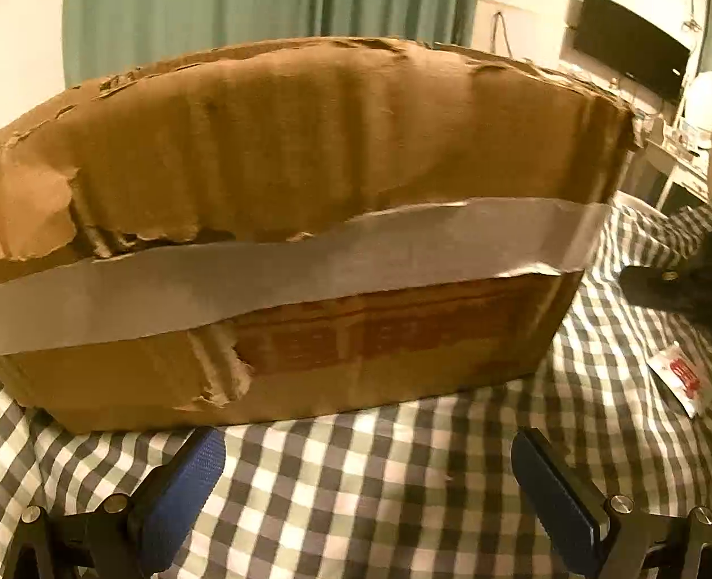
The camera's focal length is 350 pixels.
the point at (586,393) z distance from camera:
16.5 centimetres
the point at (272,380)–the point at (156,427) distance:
7.1 centimetres
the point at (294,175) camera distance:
6.4 centimetres
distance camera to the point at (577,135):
7.0 centimetres
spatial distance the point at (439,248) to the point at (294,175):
4.3 centimetres
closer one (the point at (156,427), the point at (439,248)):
The point at (439,248)
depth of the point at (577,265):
10.8 centimetres
